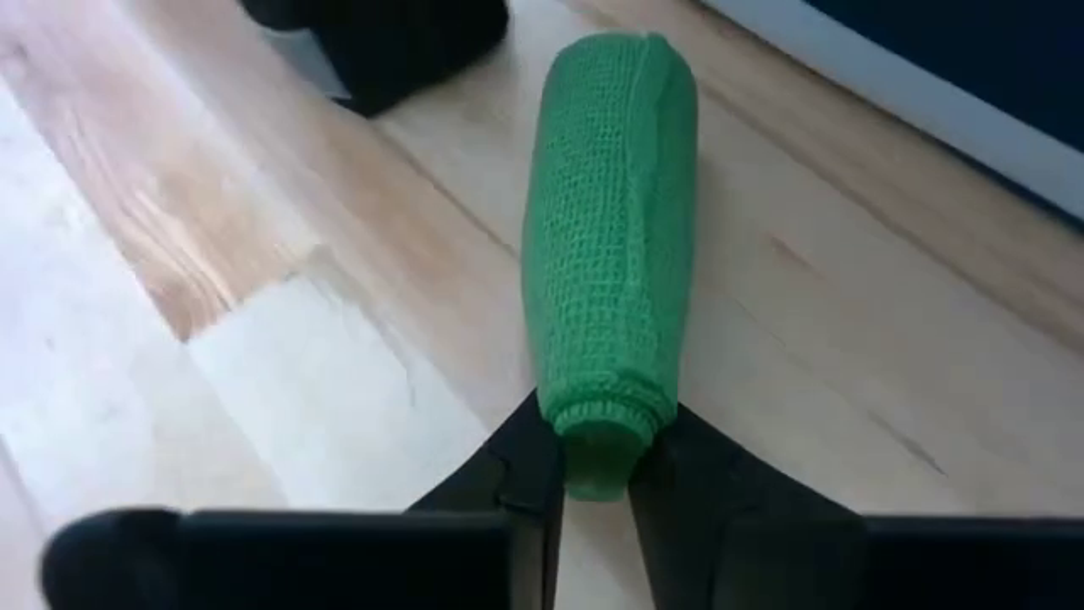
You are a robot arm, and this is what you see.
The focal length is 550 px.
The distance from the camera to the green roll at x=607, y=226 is 9.9 centimetres.
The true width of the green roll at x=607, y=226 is 3.2 centimetres.
